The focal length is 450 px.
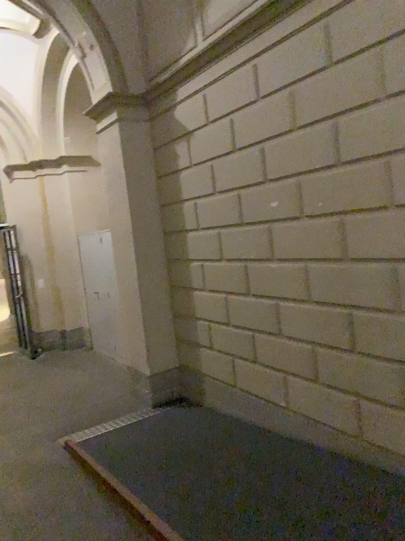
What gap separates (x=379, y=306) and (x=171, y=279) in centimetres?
245

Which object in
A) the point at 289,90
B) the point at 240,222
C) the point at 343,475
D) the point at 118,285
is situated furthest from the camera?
the point at 118,285

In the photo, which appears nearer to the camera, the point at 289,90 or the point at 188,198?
the point at 289,90

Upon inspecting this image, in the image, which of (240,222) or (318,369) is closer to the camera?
(318,369)

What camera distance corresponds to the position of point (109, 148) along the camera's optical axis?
4.43 m

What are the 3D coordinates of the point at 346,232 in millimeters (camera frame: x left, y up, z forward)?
(-855, 190, 2652)

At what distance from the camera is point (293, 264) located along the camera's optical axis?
3.07 m

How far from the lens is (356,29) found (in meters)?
2.40

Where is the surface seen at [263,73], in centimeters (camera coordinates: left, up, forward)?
(-42, 130, 306)

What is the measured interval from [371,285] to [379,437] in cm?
90

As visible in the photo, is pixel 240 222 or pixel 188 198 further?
pixel 188 198

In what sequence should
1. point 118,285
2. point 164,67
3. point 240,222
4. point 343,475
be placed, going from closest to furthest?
point 343,475 < point 240,222 < point 164,67 < point 118,285

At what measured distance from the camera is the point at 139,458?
3346 millimetres

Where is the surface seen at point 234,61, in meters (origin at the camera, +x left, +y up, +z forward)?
(-0.24, 1.50, 3.31)

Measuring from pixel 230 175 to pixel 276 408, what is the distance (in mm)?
1838

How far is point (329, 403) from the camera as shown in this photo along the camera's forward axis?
2.95 m

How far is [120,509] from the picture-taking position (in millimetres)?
2820

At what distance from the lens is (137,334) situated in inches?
189

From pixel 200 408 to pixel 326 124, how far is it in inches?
114

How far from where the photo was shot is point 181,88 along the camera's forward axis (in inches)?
157

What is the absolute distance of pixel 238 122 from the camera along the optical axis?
3.37m

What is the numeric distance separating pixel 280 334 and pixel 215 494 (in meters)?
1.17

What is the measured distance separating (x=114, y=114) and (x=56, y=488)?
3267 mm
